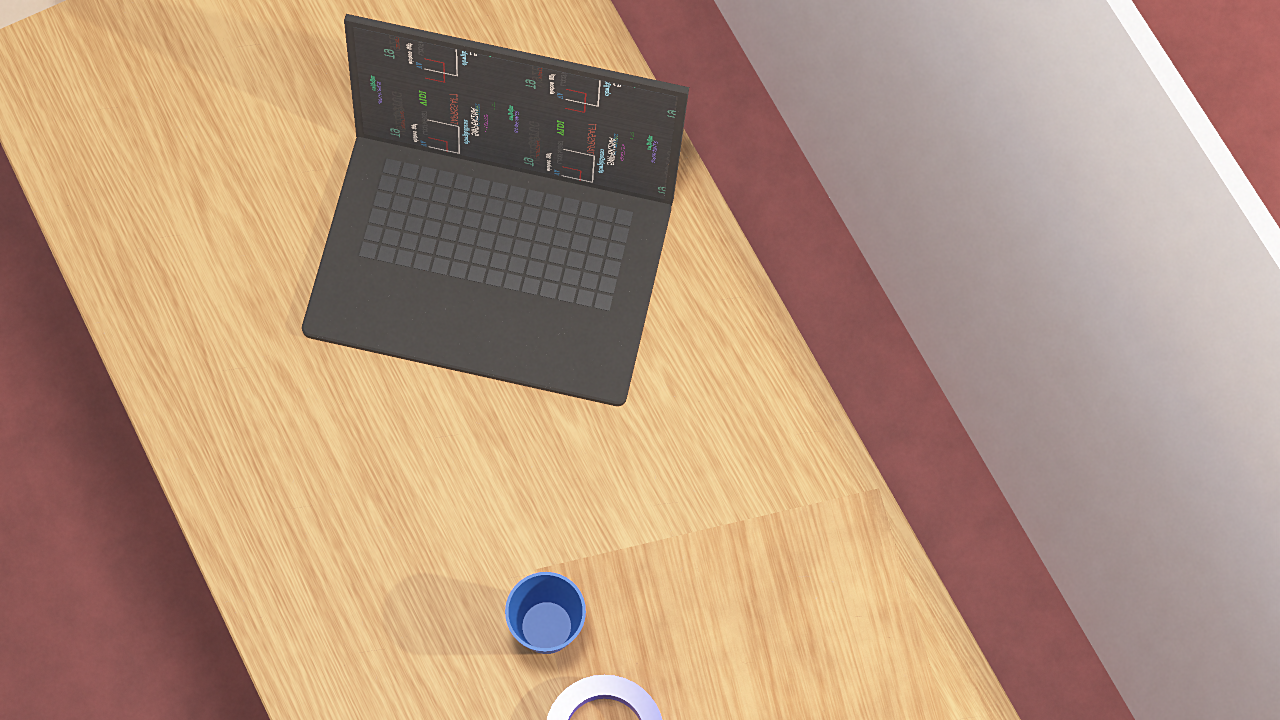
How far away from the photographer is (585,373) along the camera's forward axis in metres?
2.195

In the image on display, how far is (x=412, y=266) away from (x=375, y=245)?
0.146 feet

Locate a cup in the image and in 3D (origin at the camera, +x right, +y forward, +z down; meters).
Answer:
[545,612], at (-0.092, 2.127, 0.247)

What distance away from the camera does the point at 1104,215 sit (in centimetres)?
217.5

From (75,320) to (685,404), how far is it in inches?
43.91

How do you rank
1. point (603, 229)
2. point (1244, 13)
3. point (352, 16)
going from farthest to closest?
point (1244, 13) → point (603, 229) → point (352, 16)

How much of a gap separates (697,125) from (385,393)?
1.005 meters

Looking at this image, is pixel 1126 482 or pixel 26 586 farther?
pixel 26 586

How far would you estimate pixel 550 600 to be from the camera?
212.4 centimetres

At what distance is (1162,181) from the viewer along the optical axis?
2015 mm

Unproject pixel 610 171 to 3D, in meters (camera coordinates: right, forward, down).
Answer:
(-0.030, 2.222, -0.193)

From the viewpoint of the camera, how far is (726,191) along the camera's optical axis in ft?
9.971

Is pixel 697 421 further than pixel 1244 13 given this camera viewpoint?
No

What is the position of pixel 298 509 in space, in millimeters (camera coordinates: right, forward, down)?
(-339, 2157, 148)

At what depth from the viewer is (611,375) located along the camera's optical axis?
7.203ft

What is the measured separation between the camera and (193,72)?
230.1cm

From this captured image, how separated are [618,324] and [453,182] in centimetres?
23.1

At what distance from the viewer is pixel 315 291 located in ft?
7.268
